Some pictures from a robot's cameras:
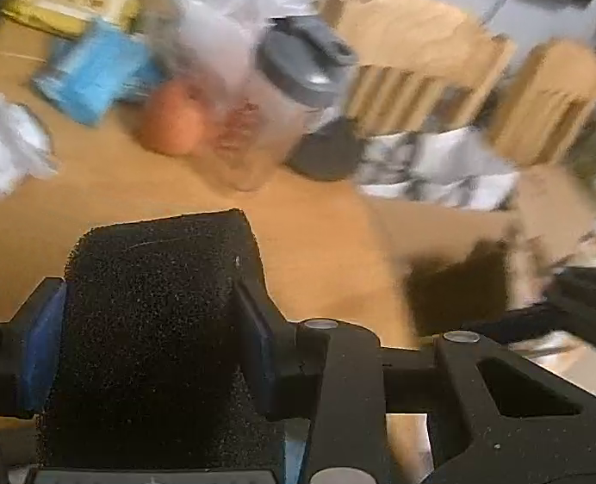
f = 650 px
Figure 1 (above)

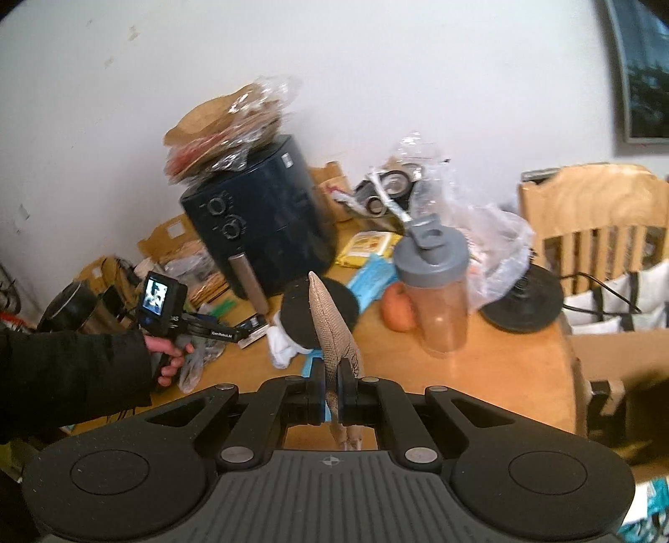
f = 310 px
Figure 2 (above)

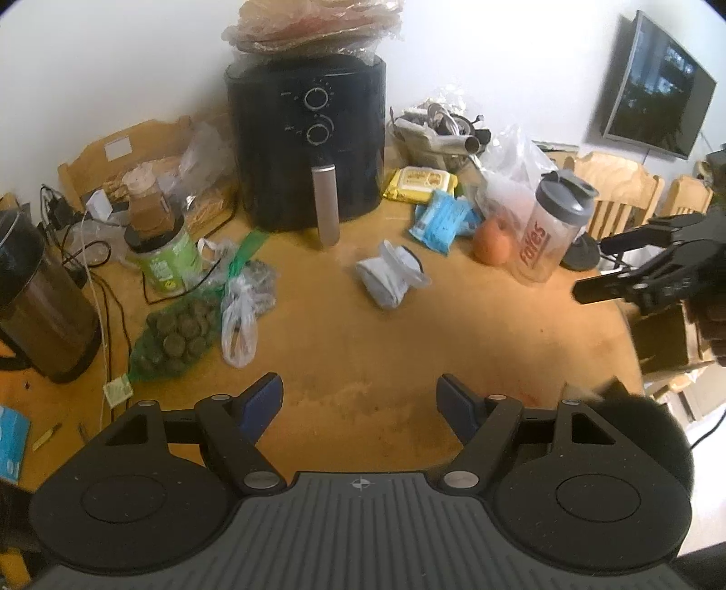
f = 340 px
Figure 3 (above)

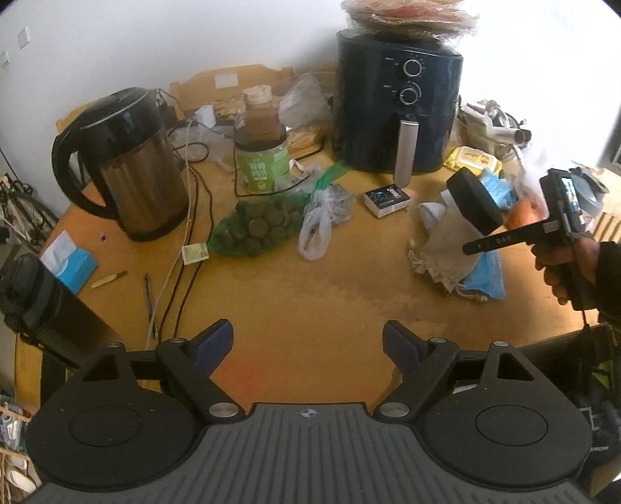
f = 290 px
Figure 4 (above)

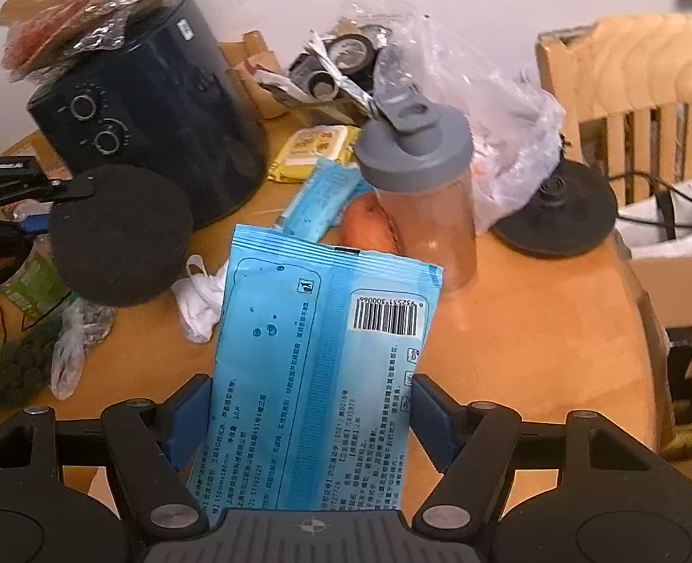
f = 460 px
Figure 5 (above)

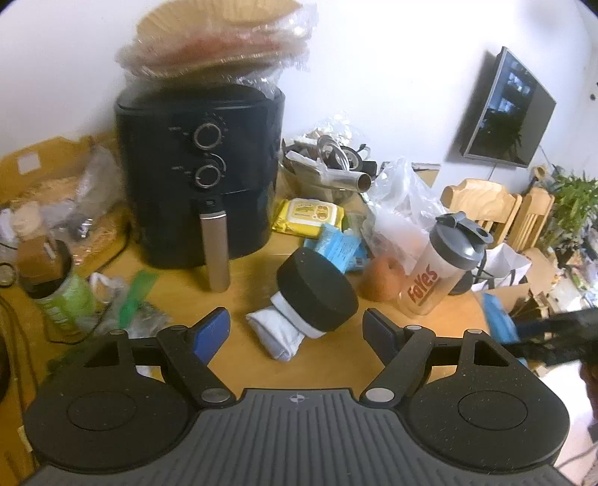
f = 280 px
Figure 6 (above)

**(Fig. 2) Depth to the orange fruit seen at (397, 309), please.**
approx. 444 millimetres

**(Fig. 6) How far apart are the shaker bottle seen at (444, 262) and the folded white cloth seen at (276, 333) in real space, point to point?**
approx. 249 millimetres

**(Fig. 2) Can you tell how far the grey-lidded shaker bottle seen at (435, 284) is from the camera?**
approx. 314 millimetres

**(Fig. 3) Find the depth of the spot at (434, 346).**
approx. 432 millimetres

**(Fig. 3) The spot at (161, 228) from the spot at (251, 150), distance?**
approx. 168 millimetres

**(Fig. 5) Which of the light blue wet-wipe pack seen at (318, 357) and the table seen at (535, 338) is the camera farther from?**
the table

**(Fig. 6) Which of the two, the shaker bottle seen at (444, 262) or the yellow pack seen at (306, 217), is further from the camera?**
the yellow pack

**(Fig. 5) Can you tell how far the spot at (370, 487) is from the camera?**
approx. 134 millimetres

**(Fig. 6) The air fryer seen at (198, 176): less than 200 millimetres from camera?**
no

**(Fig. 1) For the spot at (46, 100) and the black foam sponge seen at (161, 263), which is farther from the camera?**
the spot at (46, 100)

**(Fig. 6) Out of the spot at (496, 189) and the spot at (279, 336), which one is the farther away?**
the spot at (496, 189)

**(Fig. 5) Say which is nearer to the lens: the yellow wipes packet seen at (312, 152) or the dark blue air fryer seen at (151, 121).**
the dark blue air fryer

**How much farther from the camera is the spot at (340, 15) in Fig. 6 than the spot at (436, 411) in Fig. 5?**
403 millimetres

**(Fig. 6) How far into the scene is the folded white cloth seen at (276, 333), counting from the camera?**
approx. 344 millimetres

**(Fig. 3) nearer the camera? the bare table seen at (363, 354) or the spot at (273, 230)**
the bare table seen at (363, 354)

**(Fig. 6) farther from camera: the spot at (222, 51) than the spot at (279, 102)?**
no

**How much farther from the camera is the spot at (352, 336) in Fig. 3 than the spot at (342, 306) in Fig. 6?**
82 millimetres

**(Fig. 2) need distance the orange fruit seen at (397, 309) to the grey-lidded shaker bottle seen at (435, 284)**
approx. 136 millimetres

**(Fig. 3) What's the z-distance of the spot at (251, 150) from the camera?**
approx. 432 millimetres

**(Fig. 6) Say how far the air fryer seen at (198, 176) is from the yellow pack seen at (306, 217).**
approx. 261 millimetres

